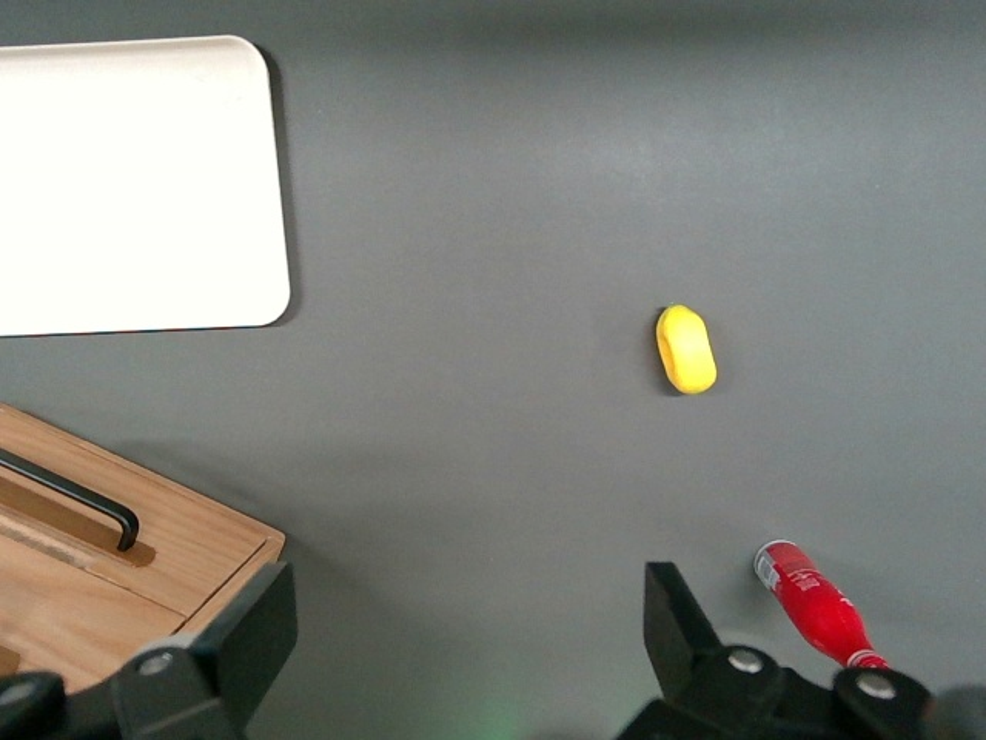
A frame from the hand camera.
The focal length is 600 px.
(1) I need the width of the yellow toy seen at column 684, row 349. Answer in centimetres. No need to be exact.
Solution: 4 centimeters
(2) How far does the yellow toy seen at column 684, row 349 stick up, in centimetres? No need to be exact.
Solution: 7 centimeters
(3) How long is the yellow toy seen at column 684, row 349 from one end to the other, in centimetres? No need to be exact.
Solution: 8 centimeters
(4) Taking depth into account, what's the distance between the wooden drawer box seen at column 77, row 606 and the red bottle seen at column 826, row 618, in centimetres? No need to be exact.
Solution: 60 centimeters
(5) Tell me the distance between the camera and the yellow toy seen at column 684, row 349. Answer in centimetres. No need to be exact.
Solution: 52 centimeters
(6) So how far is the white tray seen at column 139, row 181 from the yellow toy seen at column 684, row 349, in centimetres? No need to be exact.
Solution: 54 centimeters
